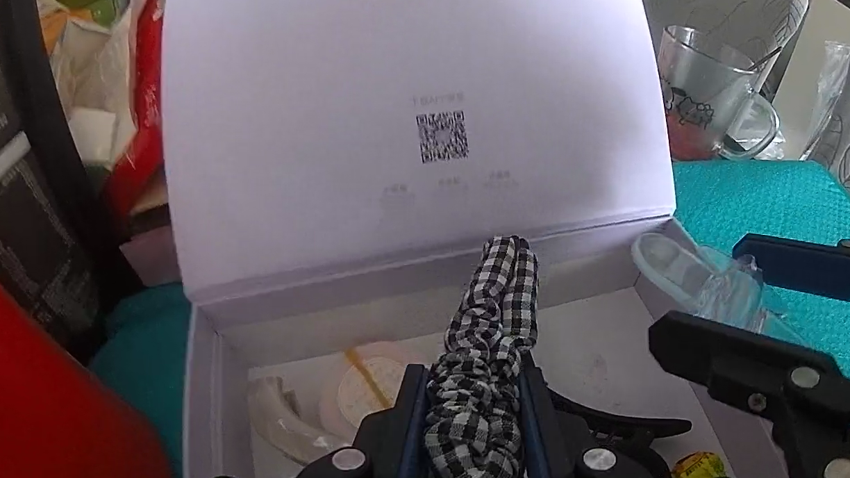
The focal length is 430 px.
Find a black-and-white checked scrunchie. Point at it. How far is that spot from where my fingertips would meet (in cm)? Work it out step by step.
Where the fingertips would meet: pixel (467, 378), depth ≈ 13.1 cm
Black-and-white checked scrunchie: pixel (472, 422), depth ≈ 9.2 cm
Forward = object depth - fingertip depth = 9.2 - 13.1 = -3.9 cm
Right of the fingertips ≈ 0.1 cm
Down from the fingertips ≈ 0.0 cm
Distance = √(forward² + right² + down²) = √((-3.9)² + 0.1² + 0.0²) = 3.9 cm
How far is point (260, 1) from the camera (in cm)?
13.1
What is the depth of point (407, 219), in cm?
15.8
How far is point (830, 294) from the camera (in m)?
0.111
